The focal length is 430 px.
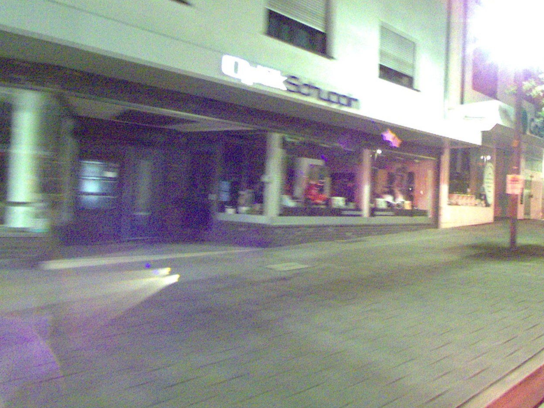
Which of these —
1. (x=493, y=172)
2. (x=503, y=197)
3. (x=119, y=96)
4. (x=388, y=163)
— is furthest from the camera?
(x=503, y=197)

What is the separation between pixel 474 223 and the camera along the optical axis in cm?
1541

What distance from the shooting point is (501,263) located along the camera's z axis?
7818 millimetres

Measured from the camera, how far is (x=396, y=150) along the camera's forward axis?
12374 millimetres

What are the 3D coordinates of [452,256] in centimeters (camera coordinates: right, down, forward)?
(358, 99, 862)

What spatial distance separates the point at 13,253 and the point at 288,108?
18.6 ft

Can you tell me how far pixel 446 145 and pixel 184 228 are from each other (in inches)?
347

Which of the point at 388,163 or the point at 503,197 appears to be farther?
the point at 503,197

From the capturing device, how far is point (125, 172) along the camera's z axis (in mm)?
9865

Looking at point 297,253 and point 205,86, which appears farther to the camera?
point 297,253

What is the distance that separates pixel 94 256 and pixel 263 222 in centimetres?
370

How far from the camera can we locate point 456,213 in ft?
48.4

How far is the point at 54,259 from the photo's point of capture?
661cm

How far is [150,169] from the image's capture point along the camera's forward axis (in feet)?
33.6

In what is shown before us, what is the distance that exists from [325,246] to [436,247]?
8.26ft

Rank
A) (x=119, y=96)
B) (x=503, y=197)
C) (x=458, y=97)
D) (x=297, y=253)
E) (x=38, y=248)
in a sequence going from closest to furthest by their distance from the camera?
(x=38, y=248) < (x=119, y=96) < (x=297, y=253) < (x=458, y=97) < (x=503, y=197)

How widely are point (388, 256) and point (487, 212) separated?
32.5ft

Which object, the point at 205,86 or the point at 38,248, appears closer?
the point at 38,248

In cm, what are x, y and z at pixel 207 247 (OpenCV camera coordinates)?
(-130, 85, 870)

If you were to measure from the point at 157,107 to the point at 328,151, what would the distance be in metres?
10.9

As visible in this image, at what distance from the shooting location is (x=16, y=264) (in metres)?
6.42

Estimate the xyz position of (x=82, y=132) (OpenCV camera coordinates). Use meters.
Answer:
(-4.02, -1.46, 9.15)

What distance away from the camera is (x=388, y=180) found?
1351 cm
